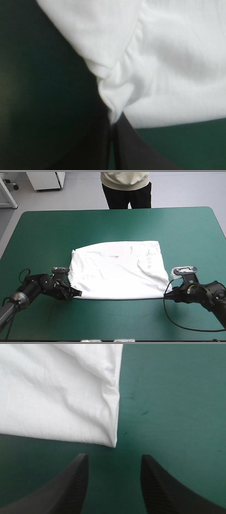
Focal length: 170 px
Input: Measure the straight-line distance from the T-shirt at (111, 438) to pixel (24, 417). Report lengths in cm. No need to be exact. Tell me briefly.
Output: Approximately 9 cm.
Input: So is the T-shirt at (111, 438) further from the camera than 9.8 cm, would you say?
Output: Yep
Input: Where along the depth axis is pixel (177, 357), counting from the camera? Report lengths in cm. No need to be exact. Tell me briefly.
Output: Estimated at 19 cm.
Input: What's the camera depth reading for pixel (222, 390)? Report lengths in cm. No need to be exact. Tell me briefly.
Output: Depth: 19 cm.
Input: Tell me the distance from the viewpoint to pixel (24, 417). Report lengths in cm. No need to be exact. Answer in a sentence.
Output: The camera is 19 cm from pixel (24, 417).
